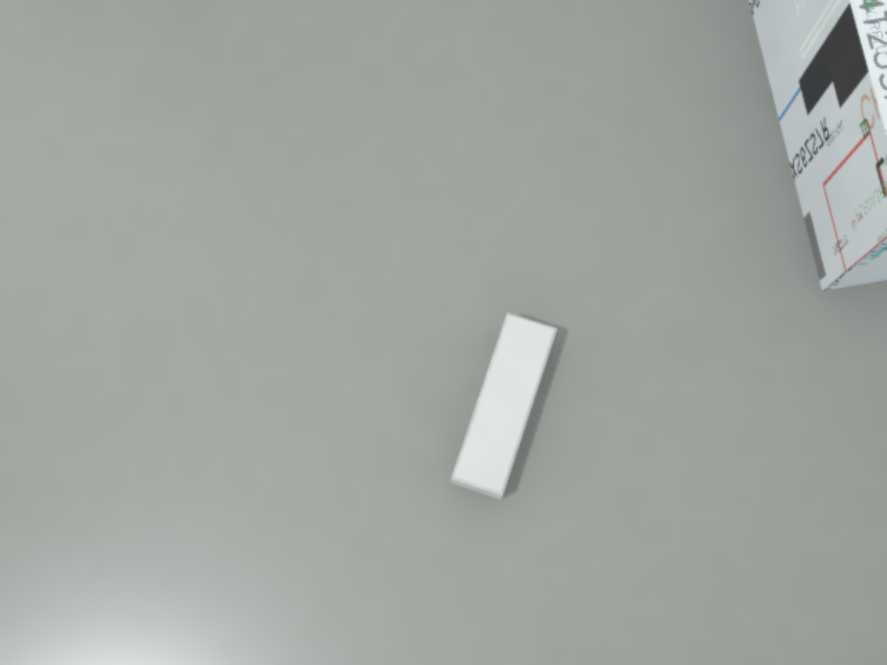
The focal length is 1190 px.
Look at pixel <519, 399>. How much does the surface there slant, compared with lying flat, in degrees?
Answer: 0°
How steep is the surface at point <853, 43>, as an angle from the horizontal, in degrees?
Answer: 90°
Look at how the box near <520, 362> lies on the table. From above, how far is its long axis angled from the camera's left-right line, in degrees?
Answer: 71°
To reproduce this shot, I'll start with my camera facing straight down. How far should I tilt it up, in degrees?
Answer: 13°
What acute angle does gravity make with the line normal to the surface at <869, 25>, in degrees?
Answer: 1°
